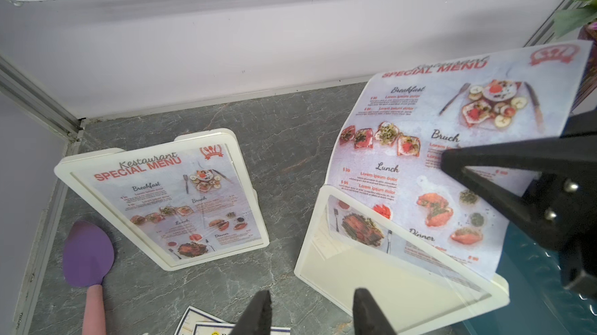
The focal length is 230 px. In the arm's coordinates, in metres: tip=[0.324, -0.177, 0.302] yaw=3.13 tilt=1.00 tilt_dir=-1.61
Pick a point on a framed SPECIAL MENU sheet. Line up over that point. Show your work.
Framed SPECIAL MENU sheet: at (173, 192)
Spot straight below the gripper: (299, 312)
Offset right in the picture ~ -0.148 m
Offset up in the picture ~ 0.111 m
Picture right, in the arm's axes = (cos(yaw), sin(yaw)) = (cos(3.13), sin(3.13)) = (-1.000, 0.012)
Picture up, in the arm's axes = (-sin(yaw), cos(yaw)) = (-0.012, -1.000)
Move = offset right * picture right + offset up * picture up = -0.148 * (-1.000, 0.012) + 0.111 * (-0.012, -1.000) = (0.147, -0.113) m
New position = tip + move = (0.324, -0.177) + (0.147, -0.113) = (0.471, -0.290) m
Length of the move = sqrt(0.147**2 + (-0.113)**2) = 0.185 m
Lined up before the move (within 0.02 m)? 0.185 >= 0.02, so no
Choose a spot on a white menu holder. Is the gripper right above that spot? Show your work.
White menu holder: at (429, 294)
Spot straight below the gripper: (299, 312)
Offset right in the picture ~ 0.118 m
Offset up in the picture ~ 0.011 m
Picture right, in the arm's axes = (cos(yaw), sin(yaw)) = (cos(3.13), sin(3.13)) = (-1.000, 0.012)
Picture up, in the arm's axes = (-sin(yaw), cos(yaw)) = (-0.012, -1.000)
Move = offset right * picture right + offset up * picture up = 0.118 * (-1.000, 0.012) + 0.011 * (-0.012, -1.000) = (-0.118, -0.010) m
New position = tip + move = (0.324, -0.177) + (-0.118, -0.010) = (0.206, -0.187) m
Length of the move = sqrt((-0.118)**2 + (-0.010)**2) = 0.118 m
Lined up (within 0.02 m)? 0.118 >= 0.02, so no
